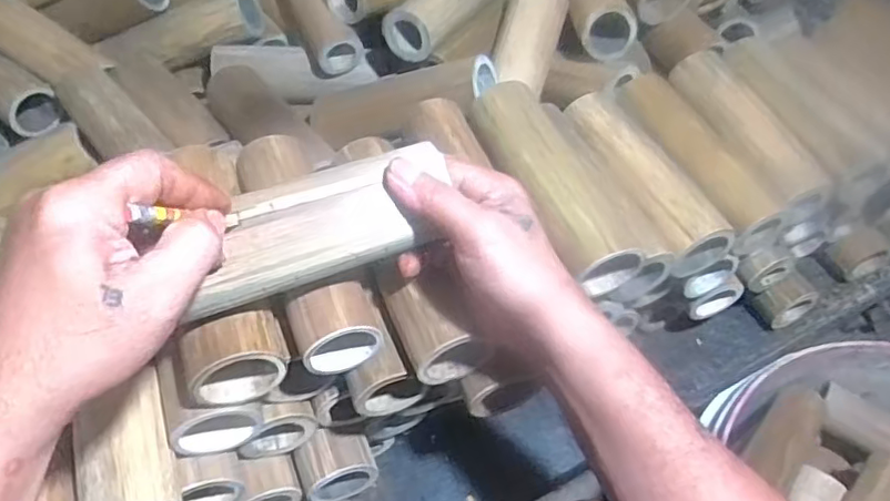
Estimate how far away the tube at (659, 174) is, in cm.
53.0
